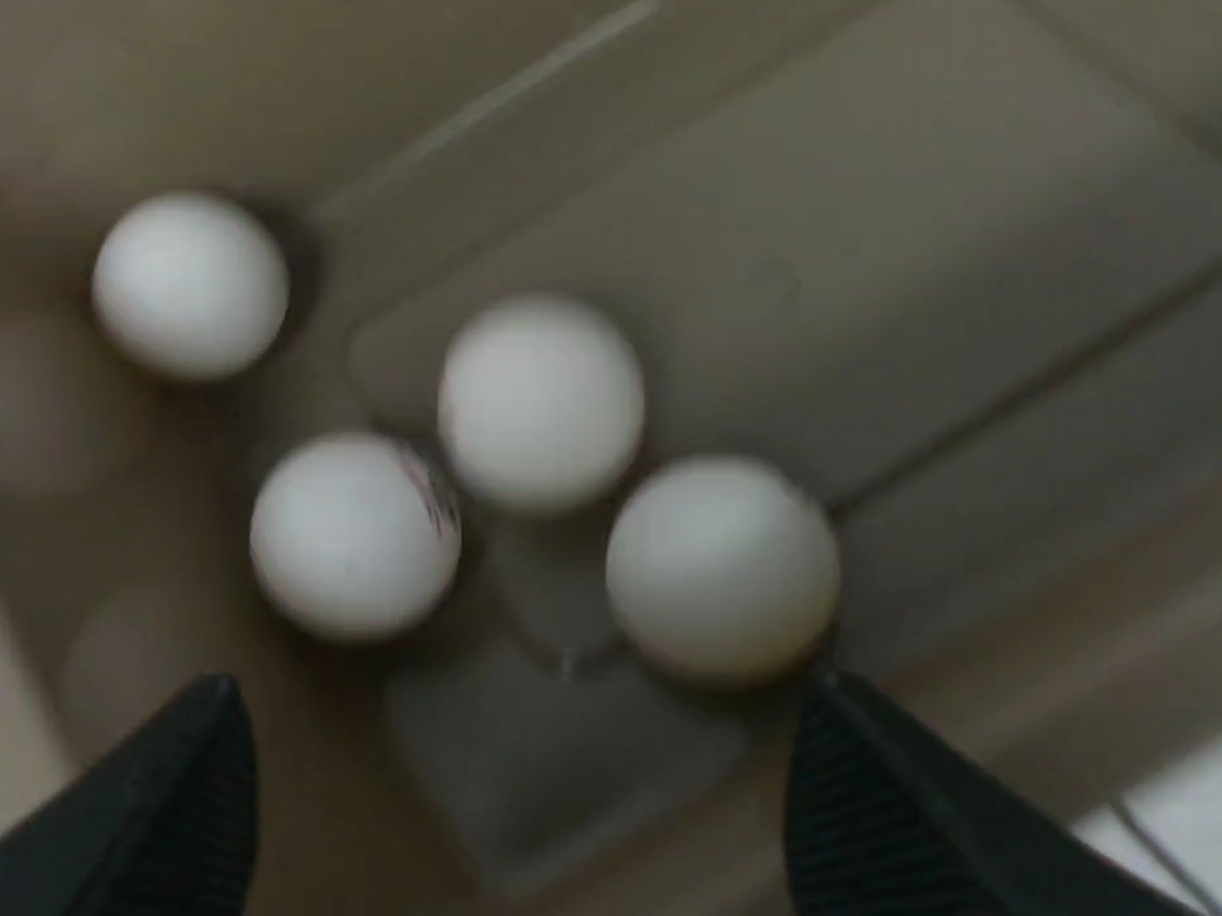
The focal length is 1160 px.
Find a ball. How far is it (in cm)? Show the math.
Position in the image: (721, 563)
Opposite edges: (605, 571), (839, 571)
Apparent span = 839 - 605 = 234 px
Real span: about 3.9 cm
Distance from the camera = focal length * real span / apparent span = 1160 * 3.9 / 234 = 19.3 cm
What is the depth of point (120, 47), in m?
0.216
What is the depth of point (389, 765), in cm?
21.5
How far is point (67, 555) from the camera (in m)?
0.184
